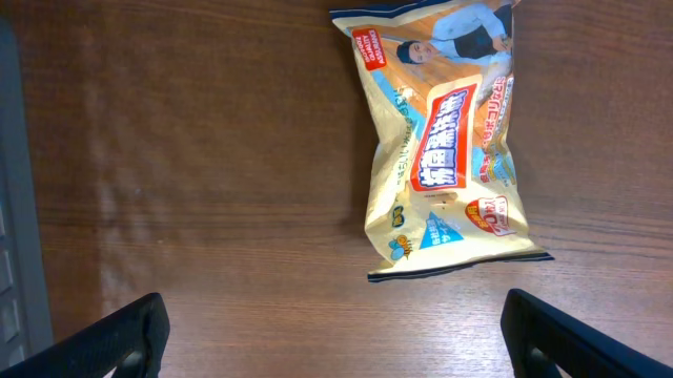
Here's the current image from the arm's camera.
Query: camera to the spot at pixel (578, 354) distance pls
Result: 6.7 centimeters
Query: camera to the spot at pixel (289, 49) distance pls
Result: 25.7 centimeters
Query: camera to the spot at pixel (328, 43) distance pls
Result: 25.7 centimeters
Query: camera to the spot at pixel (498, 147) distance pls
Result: 26.5 centimeters
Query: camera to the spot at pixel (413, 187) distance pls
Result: 26.4 centimeters
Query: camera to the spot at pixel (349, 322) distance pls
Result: 31.1 centimeters
